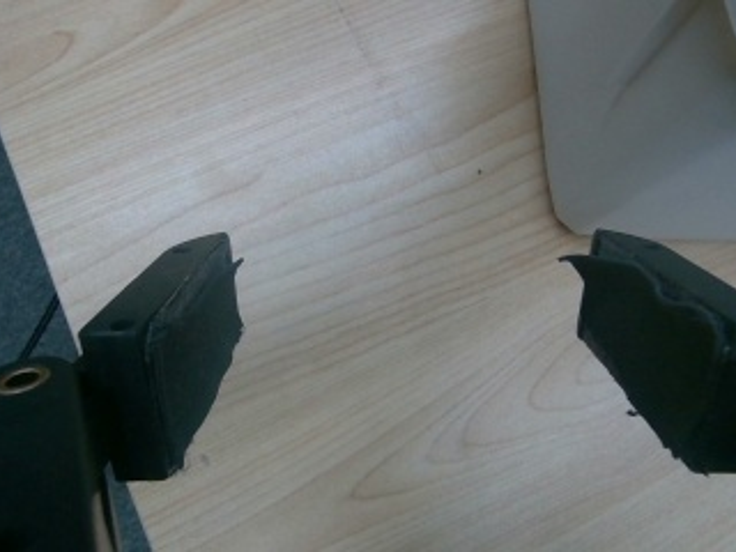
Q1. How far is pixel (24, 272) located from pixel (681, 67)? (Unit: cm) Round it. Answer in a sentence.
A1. It's about 102 centimetres.

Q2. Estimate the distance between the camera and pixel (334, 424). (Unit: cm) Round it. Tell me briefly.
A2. Looks like 19 centimetres.

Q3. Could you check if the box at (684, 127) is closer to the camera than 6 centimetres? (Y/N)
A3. N.

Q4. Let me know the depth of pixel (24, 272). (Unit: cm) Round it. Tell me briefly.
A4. Depth: 88 centimetres.

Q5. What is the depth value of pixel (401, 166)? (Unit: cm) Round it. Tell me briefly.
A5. 22 centimetres.

